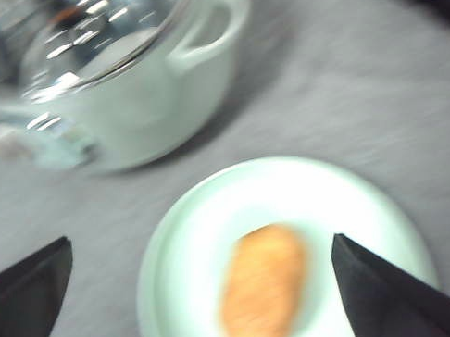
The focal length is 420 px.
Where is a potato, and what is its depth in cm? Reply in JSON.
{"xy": [264, 290], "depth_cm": 27.2}
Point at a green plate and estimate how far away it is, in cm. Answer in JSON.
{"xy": [204, 206], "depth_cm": 35.4}
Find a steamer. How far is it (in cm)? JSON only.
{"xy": [140, 105], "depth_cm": 31.7}
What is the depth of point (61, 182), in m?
0.421
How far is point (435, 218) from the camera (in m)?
0.319
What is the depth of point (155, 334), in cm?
33.0
